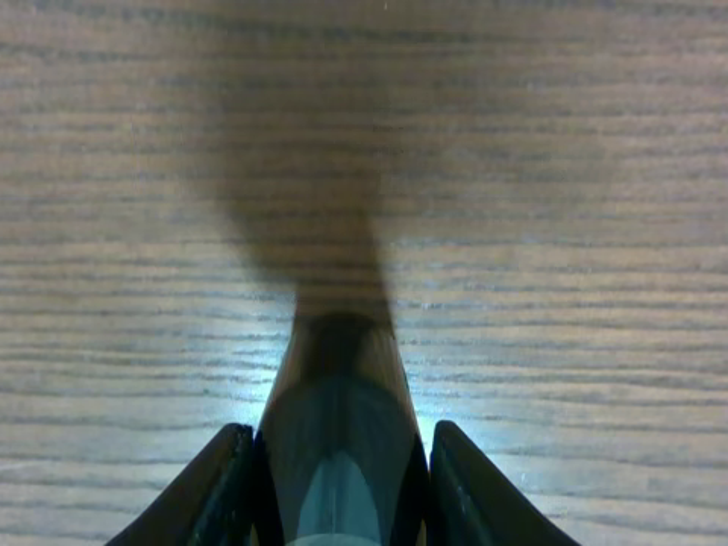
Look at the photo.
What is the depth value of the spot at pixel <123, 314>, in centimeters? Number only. 14.7
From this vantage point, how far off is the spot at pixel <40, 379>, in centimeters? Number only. 15.0
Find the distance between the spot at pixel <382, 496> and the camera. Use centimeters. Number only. 7.6
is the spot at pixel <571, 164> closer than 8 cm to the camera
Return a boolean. False
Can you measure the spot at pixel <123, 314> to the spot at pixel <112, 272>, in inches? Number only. 0.5
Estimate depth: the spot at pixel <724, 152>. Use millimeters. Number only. 146
